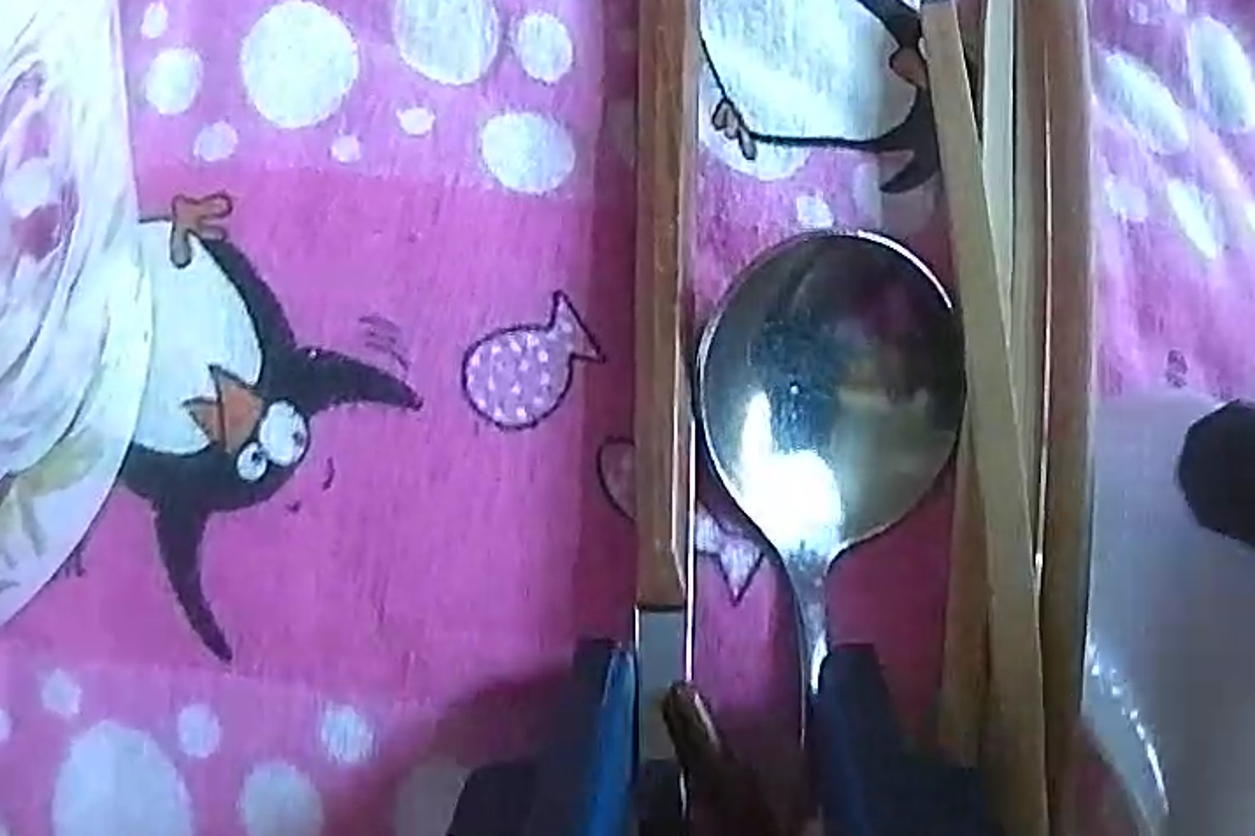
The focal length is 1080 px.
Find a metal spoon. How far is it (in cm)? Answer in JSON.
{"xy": [825, 364], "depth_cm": 14.0}
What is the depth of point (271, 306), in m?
0.134
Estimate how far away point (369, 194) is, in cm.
14.3
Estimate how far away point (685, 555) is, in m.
0.131
